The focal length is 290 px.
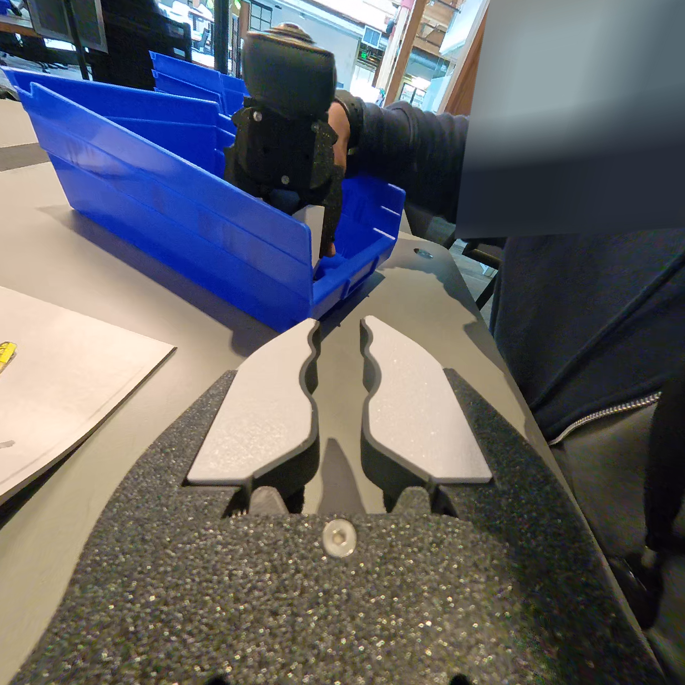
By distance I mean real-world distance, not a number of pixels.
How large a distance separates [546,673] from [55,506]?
0.18 metres

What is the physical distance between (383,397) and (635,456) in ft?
0.72

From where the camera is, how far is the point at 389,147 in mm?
296

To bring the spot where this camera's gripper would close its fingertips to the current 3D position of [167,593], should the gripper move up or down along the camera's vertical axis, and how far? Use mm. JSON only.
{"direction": "down", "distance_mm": 48}

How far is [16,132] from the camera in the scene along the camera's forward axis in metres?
0.37

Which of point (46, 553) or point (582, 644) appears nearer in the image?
point (582, 644)

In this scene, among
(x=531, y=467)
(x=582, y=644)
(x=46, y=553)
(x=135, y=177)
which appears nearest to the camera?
(x=582, y=644)

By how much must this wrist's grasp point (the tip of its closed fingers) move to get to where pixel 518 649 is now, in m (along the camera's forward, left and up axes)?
(-0.106, -0.024, -0.051)

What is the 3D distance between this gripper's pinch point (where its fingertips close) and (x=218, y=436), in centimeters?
8.5

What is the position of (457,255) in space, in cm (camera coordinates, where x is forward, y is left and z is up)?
(311.7, -124.8, 94.2)

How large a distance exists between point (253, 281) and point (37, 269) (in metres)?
0.17

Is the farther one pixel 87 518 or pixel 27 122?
pixel 27 122

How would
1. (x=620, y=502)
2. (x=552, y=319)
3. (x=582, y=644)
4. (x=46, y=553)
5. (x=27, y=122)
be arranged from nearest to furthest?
(x=582, y=644) < (x=46, y=553) < (x=620, y=502) < (x=552, y=319) < (x=27, y=122)

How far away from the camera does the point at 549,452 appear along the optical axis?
0.785 feet

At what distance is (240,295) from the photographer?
238mm

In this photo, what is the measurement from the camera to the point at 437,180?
0.33 meters

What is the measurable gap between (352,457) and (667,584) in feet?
0.62

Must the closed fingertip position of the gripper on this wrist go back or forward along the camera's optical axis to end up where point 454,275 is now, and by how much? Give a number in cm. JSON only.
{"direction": "forward", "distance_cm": 32.2}

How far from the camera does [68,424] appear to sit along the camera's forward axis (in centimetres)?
14.7

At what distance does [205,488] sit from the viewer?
0.202 feet

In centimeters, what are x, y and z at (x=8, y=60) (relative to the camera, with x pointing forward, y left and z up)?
(262.0, 304.9, 257.4)

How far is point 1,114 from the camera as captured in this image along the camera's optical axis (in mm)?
400

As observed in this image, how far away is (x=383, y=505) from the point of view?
169mm

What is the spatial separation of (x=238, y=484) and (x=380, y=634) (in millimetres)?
37

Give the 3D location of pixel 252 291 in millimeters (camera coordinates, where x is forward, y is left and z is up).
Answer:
(229, 72, 41)

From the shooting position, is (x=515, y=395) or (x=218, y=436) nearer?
(x=218, y=436)
